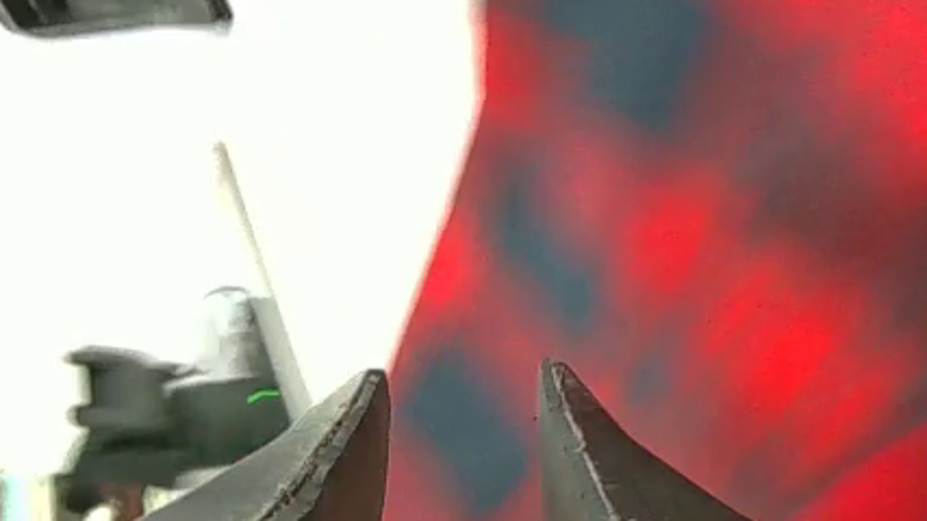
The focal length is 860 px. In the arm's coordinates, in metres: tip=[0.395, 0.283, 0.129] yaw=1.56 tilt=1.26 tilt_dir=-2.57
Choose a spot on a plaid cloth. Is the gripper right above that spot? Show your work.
Plaid cloth: at (823, 176)
Going straight down, the gripper lands at: (836, 360)
Offset right in the image ≈ 0.001 m
Offset up in the image ≈ 0.042 m
Image right, in the arm's axes = (cos(yaw), sin(yaw)) = (cos(1.56), sin(1.56)) = (0.011, 1.000)
Image up, in the arm's axes = (-sin(yaw), cos(yaw)) = (-1.000, 0.011)
Move = offset right * image right + offset up * image up = 0.001 * (0.011, 1.000) + 0.042 * (-1.000, 0.011) = (-0.042, 0.001) m
Goal = tip + move = (0.395, 0.283) + (-0.042, 0.001) = (0.353, 0.284) m
Distance to move = sqrt((-0.042)^2 + 0.001^2) = 0.042 m
Lined up (within 0.02 m)? 0.042 >= 0.02, so no
